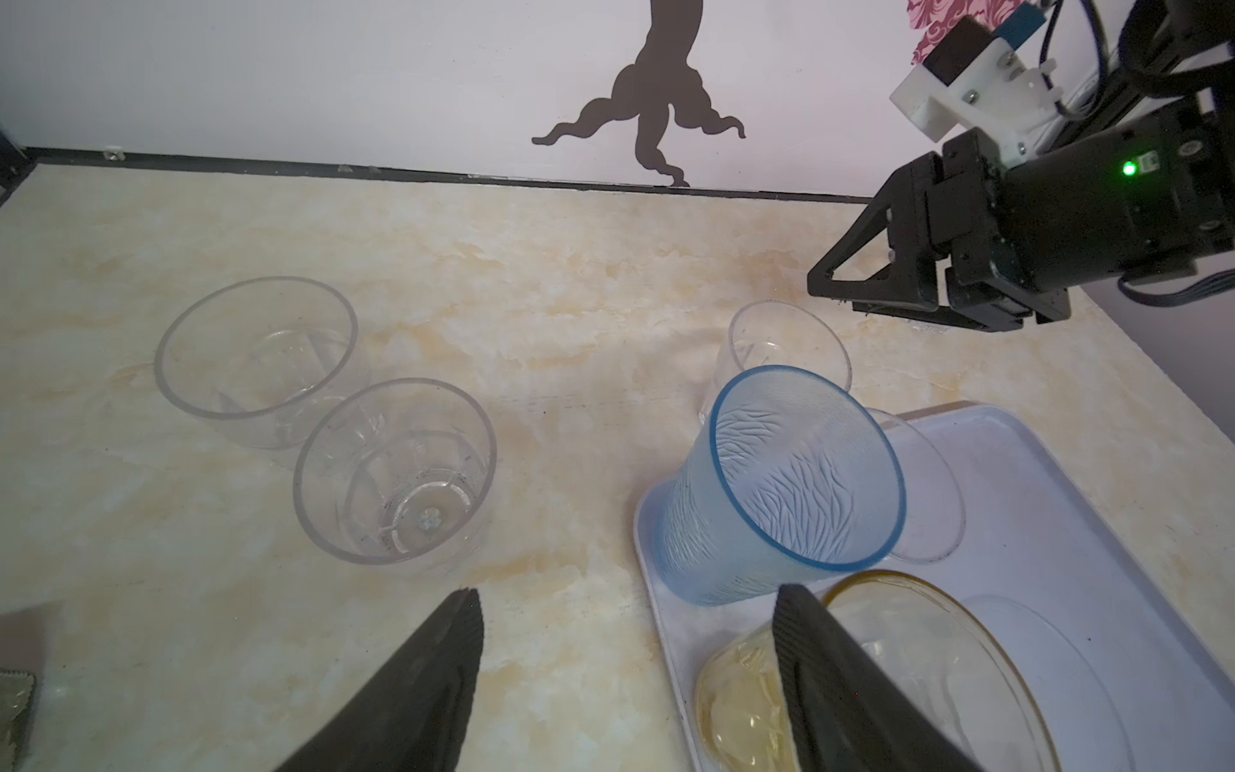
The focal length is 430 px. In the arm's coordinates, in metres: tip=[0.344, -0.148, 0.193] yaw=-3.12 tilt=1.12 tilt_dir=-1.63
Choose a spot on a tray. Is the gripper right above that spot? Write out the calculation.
Tray: at (1134, 693)
Going straight down, the gripper lands at: (566, 679)
Error right in the picture ≈ 0.378 m
Error up in the picture ≈ -0.009 m
Picture right, in the arm's axes = (cos(yaw), sin(yaw)) = (cos(-3.12), sin(-3.12)) = (-1.000, -0.022)
Picture up, in the arm's axes = (-sin(yaw), cos(yaw)) = (0.022, -1.000)
Move = error right · picture right + error up · picture up = 0.378 · (-1.000, -0.022) + (-0.009) · (0.022, -1.000) = (-0.378, 0.001) m
New position = tip + move = (0.344, -0.148) + (-0.378, 0.001) = (-0.034, -0.147) m
Distance to move = √((-0.378)² + 0.001²) = 0.378 m
Lined up (within 0.02 m)? 0.378 ≥ 0.02, so no
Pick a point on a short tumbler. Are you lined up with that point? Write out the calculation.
Short tumbler: at (786, 496)
Going straight down, the gripper lands at: (566, 679)
Error right in the picture ≈ 0.115 m
Error up in the picture ≈ 0.076 m
Picture right, in the arm's axes = (cos(yaw), sin(yaw)) = (cos(-3.12), sin(-3.12)) = (-1.000, -0.022)
Picture up, in the arm's axes = (-sin(yaw), cos(yaw)) = (0.022, -1.000)
Move = error right · picture right + error up · picture up = 0.115 · (-1.000, -0.022) + 0.076 · (0.022, -1.000) = (-0.113, -0.079) m
New position = tip + move = (0.344, -0.148) + (-0.113, -0.079) = (0.231, -0.227) m
Distance to move = √((-0.113)² + (-0.079)²) = 0.138 m
Lined up (within 0.02 m)? 0.138 ≥ 0.02, so no
